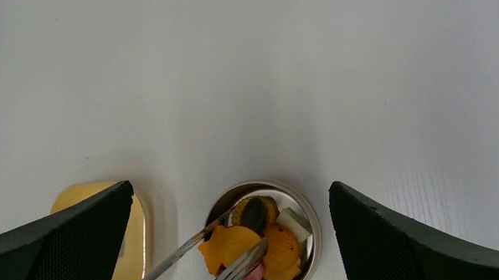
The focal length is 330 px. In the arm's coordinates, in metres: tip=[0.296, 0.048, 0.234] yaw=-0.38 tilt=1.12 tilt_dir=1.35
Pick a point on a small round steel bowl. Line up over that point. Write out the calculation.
Small round steel bowl: pixel (287, 197)
Spot straight below the gripper: (292, 203)
Error right in the picture ≈ -0.004 m
Error up in the picture ≈ 0.006 m
Picture right, in the arm's axes = (cos(yaw), sin(yaw)) = (cos(-0.38), sin(-0.38)) = (0.929, -0.371)
Picture up, in the arm's axes = (-sin(yaw), cos(yaw)) = (0.371, 0.929)
Move = error right × picture right + error up × picture up = -0.004 × (0.929, -0.371) + 0.006 × (0.371, 0.929) = (-0.001, 0.007) m
New position = tip + move = (0.296, 0.048) + (-0.001, 0.007) = (0.295, 0.055) m
Length of the move = √((-0.001)² + 0.007²) = 0.007 m
Already lined up (within 0.02 m)? 0.007 < 0.02, so yes
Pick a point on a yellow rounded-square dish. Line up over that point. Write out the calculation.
Yellow rounded-square dish: pixel (132, 264)
Spot straight below the gripper: (292, 203)
Error right in the picture ≈ -0.199 m
Error up in the picture ≈ -0.071 m
Picture right, in the arm's axes = (cos(yaw), sin(yaw)) = (cos(-0.38), sin(-0.38)) = (0.929, -0.371)
Picture up, in the arm's axes = (-sin(yaw), cos(yaw)) = (0.371, 0.929)
Move = error right × picture right + error up × picture up = -0.199 × (0.929, -0.371) + (-0.071) × (0.371, 0.929) = (-0.211, 0.008) m
New position = tip + move = (0.296, 0.048) + (-0.211, 0.008) = (0.085, 0.056) m
Length of the move = √((-0.211)² + 0.008²) = 0.211 m
Already lined up (within 0.02 m)? 0.211 ≥ 0.02, so no
